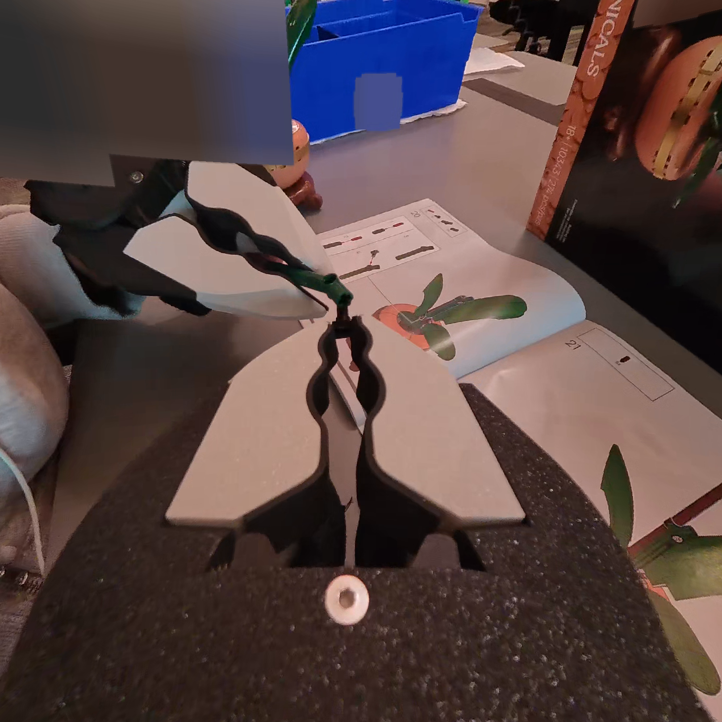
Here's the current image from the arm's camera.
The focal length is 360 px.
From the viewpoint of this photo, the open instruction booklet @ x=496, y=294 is 254 mm away.
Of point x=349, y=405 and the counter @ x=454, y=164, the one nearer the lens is point x=349, y=405.
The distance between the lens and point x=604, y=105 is 225 mm.
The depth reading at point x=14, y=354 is 196 mm.
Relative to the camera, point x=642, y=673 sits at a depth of 49 mm.
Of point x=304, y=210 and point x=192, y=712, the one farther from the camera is point x=304, y=210.
